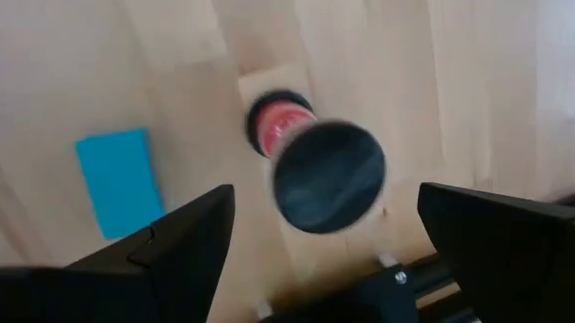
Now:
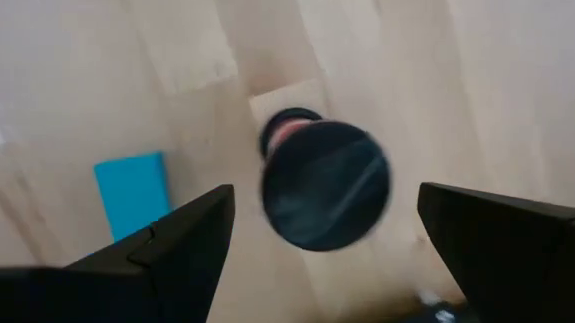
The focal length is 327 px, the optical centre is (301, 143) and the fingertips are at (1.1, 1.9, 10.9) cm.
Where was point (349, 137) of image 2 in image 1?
[355, 136]
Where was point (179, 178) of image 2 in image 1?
[164, 155]
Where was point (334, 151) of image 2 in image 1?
[341, 148]
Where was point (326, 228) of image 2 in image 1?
[329, 214]
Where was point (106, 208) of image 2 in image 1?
[90, 187]
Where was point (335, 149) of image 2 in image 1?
[342, 146]
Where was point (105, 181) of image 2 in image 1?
[88, 158]
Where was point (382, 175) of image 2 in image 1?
[379, 170]
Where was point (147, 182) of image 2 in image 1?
[134, 160]
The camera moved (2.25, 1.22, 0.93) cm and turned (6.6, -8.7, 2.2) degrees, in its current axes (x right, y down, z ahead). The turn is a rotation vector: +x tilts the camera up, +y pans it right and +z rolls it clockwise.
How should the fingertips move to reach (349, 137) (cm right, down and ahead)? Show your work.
Match in image 1: (355, 136)
Lens distortion: small
Without the rotation = (355, 136) rotated by (-6.6, 8.7, -2.2) degrees = (409, 171)
Shift in x = 409 − 349 = 60 px
Pixels from centre = 409 − 301 = 108 px
Depth = (focal length × move right − pixels from centre × move ahead) / shift = (327 × 2.25 − 108 × 0.93) / 60 = (735.75 − 100.44) / 60 = 635.31 / 60 = 10.6 cm
Right of the camera = (x − centre x) × depth / focal length = (349 − 301) × 10.6 / 327 = 1.6 cm
Down from the camera = (y − centre y) × depth / focal length = (137 − 143) × 10.6 / 327 = -0.2 cm
From the fingertips = (right, down, depth) − fingertips = (1.6, -0.2, 10.6) − (1.1, 1.9, 10.9) = (0.5, -2.1, -0.3) cm
Between the fingers? no
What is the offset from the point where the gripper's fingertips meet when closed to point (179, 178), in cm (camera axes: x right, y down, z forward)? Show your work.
Match in image 1: (164, 155)
Lens distortion: small
Without the rotation = (164, 155) rotated by (-6.6, 8.7, -2.2) degrees = (219, 196)
Shift in x = 219 − 179 = 40 px
Pixels from centre = 219 − 301 = -82 px
Depth = (focal length × move right − pixels from centre × move ahead) / shift = (327 × 2.25 − (-82) × 0.93) / 40 = (735.75 − (-76.26)) / 40 = 812.01 / 40 = 20.3 cm
Right of the camera = (x − centre x) × depth / focal length = (179 − 301) × 20.3 / 327 = -7.6 cm
Down from the camera = (y − centre y) × depth / focal length = (178 − 143) × 20.3 / 327 = 2.2 cm
From the fingertips = (right, down, depth) − fingertips = (-7.6, 2.2, 20.3) − (1.1, 1.9, 10.9) = (-8.7, 0.3, 9.4) cm
Between the fingers? no
